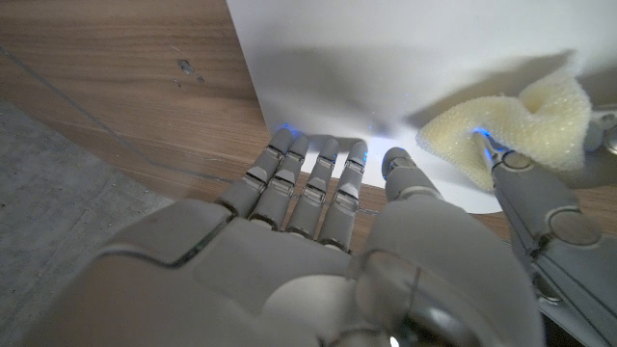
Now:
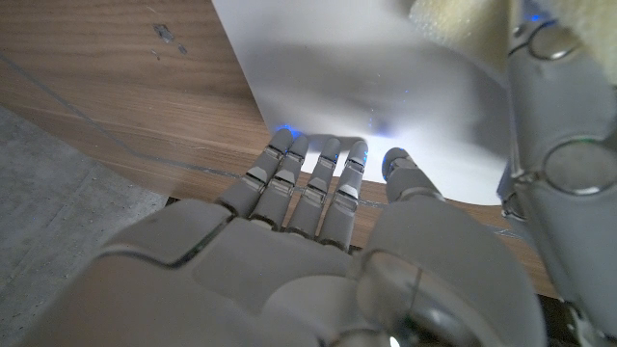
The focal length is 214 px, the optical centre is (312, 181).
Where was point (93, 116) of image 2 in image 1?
[117, 130]
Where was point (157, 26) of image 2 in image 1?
[180, 61]
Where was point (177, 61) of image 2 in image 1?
[196, 88]
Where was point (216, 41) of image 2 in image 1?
[229, 74]
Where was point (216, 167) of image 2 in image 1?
[226, 176]
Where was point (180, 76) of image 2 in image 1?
[198, 100]
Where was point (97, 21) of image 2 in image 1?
[130, 56]
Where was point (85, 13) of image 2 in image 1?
[120, 50]
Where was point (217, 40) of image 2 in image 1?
[230, 73]
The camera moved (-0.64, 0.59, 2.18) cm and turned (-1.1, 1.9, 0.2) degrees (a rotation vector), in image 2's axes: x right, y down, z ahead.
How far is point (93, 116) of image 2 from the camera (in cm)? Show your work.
In image 1: (117, 130)
Lens distortion: small
Corrected for the turn = (117, 130) rotated by (1.1, -1.9, -0.2) degrees = (102, 125)
Disparity in x = 102 - 93 = 9 px, too small to triangulate
Estimated depth ≈ 31.0 cm
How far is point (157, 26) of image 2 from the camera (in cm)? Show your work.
In image 1: (180, 61)
Lens distortion: small, but non-square pixels can throw off triangulation
Estimated depth ≈ 15.3 cm
